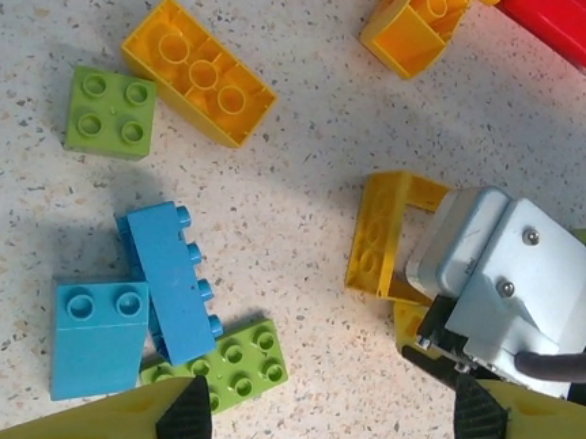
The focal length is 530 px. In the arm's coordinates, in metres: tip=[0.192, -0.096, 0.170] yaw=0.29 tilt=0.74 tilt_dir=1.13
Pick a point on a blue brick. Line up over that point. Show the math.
Blue brick: at (170, 280)
Going straight down, the gripper lands at: (159, 315)
Offset right in the picture ≈ 0.004 m
Offset up in the picture ≈ 0.013 m
Picture right, in the arm's axes = (cos(yaw), sin(yaw)) = (cos(0.29), sin(0.29)) = (0.958, 0.286)
Picture up, in the arm's axes = (-sin(yaw), cos(yaw)) = (-0.286, 0.958)
Move = offset right * picture right + offset up * picture up = 0.004 * (0.958, 0.286) + 0.013 * (-0.286, 0.958) = (0.000, 0.014) m
Target = tip + move = (0.192, -0.096) + (0.000, 0.014) = (0.192, -0.082) m
Distance to move = sqrt(0.000^2 + 0.014^2) = 0.014 m
Lined up to begin with (within 0.02 m)? 0.014 < 0.02, so yes
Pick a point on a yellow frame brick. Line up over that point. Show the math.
Yellow frame brick: at (384, 233)
Going straight down, the gripper lands at: (159, 315)
Offset right in the picture ≈ 0.108 m
Offset up in the picture ≈ 0.033 m
Picture right, in the arm's axes = (cos(yaw), sin(yaw)) = (cos(0.29), sin(0.29)) = (0.958, 0.286)
Picture up, in the arm's axes = (-sin(yaw), cos(yaw)) = (-0.286, 0.958)
Move = offset right * picture right + offset up * picture up = 0.108 * (0.958, 0.286) + 0.033 * (-0.286, 0.958) = (0.094, 0.063) m
Target = tip + move = (0.192, -0.096) + (0.094, 0.063) = (0.286, -0.033) m
Distance to move = sqrt(0.094^2 + 0.063^2) = 0.113 m
Lined up to begin with (within 0.02 m)? 0.113 >= 0.02, so no
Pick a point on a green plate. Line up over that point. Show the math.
Green plate: at (225, 362)
Going straight down, the gripper lands at: (159, 315)
Offset right in the picture ≈ 0.034 m
Offset up in the picture ≈ -0.026 m
Picture right, in the arm's axes = (cos(yaw), sin(yaw)) = (cos(0.29), sin(0.29)) = (0.958, 0.286)
Picture up, in the arm's axes = (-sin(yaw), cos(yaw)) = (-0.286, 0.958)
Move = offset right * picture right + offset up * picture up = 0.034 * (0.958, 0.286) + (-0.026) * (-0.286, 0.958) = (0.040, -0.015) m
Target = tip + move = (0.192, -0.096) + (0.040, -0.015) = (0.232, -0.111) m
Distance to move = sqrt(0.040^2 + (-0.015)^2) = 0.043 m
Lined up to begin with (within 0.02 m)? 0.043 >= 0.02, so no
